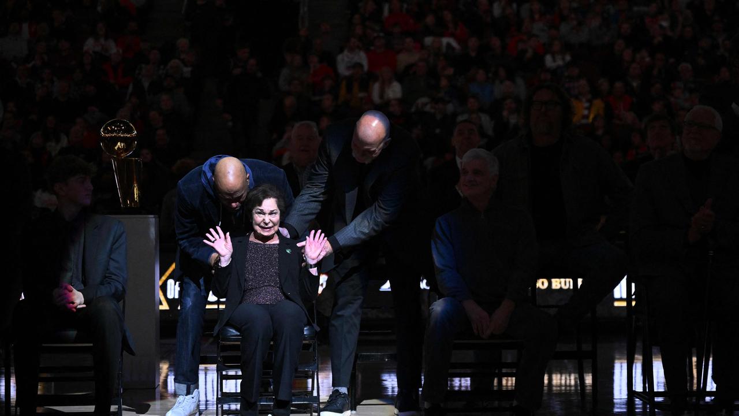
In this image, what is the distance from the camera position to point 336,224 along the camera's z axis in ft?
41.4

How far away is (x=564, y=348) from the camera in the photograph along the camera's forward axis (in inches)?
703

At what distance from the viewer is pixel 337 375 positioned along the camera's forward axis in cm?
1221

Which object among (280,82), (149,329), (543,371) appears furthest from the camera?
(280,82)

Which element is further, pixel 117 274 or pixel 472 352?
pixel 472 352

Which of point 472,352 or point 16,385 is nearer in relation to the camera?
point 16,385

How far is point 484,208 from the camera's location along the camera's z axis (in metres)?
11.9

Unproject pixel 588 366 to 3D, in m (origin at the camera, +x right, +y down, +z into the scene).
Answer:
(1.70, 1.23, 16.08)

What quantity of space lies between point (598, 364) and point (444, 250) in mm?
4898

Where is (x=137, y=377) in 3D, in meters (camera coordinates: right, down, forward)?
(-1.58, 1.16, 14.11)

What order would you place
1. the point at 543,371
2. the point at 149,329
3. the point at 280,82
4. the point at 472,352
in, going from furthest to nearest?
the point at 280,82
the point at 472,352
the point at 149,329
the point at 543,371

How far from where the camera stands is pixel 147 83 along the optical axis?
27.6 m

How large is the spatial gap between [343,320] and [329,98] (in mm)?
13011

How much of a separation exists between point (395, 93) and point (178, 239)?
14.3 meters

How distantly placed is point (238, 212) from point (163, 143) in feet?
43.0

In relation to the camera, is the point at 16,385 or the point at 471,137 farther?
the point at 471,137

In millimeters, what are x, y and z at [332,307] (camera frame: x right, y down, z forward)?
(-224, 608, 12594)

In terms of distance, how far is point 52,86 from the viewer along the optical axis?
27.7 metres

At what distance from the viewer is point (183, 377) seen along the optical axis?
1229 centimetres

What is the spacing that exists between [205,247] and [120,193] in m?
2.37

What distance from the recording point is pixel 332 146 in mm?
12469

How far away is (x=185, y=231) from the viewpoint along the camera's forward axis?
484 inches

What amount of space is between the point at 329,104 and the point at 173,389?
11.3 meters
